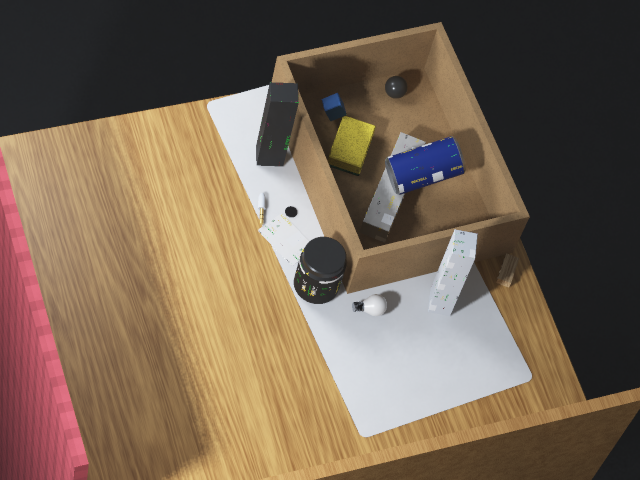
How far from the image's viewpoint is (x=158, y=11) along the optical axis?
173.61 inches

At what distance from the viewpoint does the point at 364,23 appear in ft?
14.690

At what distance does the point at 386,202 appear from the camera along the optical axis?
3.228 metres

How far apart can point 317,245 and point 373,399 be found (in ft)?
0.855

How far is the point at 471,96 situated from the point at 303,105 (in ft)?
0.946

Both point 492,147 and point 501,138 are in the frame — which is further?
point 501,138

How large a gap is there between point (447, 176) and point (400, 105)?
0.739ft

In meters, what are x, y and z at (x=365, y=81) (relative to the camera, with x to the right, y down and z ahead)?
(0.079, -0.277, 3.391)

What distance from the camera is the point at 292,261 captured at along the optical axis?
3.193 metres

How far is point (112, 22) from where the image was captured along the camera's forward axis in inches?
172.29

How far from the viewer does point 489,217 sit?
10.789ft

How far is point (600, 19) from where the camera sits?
15.039ft

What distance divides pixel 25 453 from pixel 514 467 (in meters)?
0.816

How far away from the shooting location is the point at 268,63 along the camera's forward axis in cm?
438.2

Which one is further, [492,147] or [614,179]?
[614,179]

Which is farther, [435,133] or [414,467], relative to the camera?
[435,133]

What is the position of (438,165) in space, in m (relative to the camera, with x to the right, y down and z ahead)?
(0.195, -0.122, 3.189)
